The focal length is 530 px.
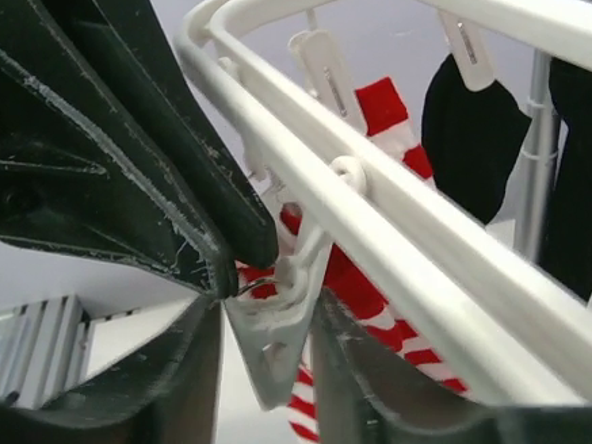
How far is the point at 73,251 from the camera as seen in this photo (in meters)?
0.134

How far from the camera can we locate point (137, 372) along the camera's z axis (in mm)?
85

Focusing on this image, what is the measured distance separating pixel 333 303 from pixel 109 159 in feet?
0.204

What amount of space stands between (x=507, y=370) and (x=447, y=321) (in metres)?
0.012

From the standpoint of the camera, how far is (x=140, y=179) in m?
0.112

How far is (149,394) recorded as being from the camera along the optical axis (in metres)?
0.075

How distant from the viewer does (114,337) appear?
2.167 ft

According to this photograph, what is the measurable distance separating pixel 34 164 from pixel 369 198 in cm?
8.0

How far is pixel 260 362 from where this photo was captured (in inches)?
5.07

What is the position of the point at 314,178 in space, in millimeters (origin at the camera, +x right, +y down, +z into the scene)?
(4, -9, 113)

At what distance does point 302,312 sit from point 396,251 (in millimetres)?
38

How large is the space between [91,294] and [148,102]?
2.207ft

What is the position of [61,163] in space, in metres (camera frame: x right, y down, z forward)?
(-0.055, -0.014, 0.123)

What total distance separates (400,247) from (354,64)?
54.2 centimetres

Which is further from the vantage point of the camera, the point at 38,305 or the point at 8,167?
the point at 38,305

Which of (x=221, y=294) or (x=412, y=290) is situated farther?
(x=221, y=294)

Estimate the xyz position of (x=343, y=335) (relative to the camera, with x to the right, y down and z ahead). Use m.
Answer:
(0.009, 0.023, 0.107)

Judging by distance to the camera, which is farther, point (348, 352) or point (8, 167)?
point (8, 167)

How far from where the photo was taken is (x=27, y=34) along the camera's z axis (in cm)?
11.1

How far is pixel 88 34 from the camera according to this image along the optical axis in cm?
12.3

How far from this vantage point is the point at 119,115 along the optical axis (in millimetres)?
113

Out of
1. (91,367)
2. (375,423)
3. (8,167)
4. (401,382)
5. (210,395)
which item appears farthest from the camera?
(91,367)

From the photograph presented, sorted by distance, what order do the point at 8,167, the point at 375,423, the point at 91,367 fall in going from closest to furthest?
the point at 375,423 < the point at 8,167 < the point at 91,367
